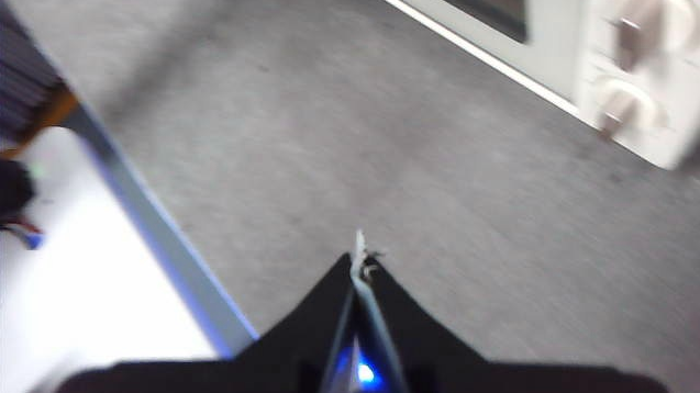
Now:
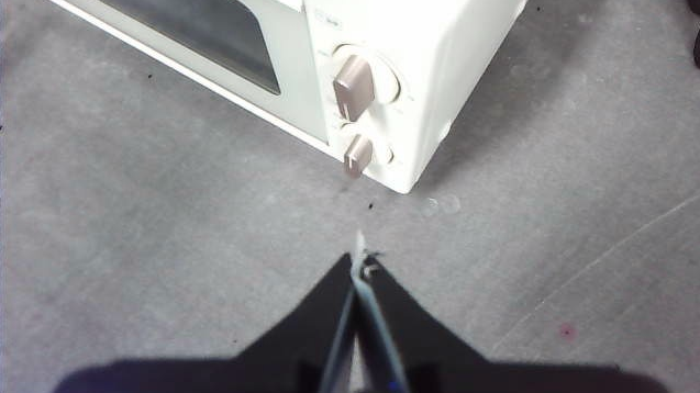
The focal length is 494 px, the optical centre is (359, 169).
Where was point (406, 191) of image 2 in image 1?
[669, 166]
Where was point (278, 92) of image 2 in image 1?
[526, 41]
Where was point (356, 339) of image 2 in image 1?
on the gripper
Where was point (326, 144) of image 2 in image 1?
[569, 101]
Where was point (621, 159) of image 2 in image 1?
out of view
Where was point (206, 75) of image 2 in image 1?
[446, 23]
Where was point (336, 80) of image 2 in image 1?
[621, 20]
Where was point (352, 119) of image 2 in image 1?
[627, 69]
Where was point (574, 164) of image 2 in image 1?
out of view
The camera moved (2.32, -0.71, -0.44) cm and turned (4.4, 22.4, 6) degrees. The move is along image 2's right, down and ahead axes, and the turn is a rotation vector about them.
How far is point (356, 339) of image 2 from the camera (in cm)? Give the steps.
In image 1: it moves with the camera, so can't triangulate
Depth ≈ 11.8 cm
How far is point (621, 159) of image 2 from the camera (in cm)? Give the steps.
In image 1: out of view, so can't triangulate
Depth ≈ 38.2 cm
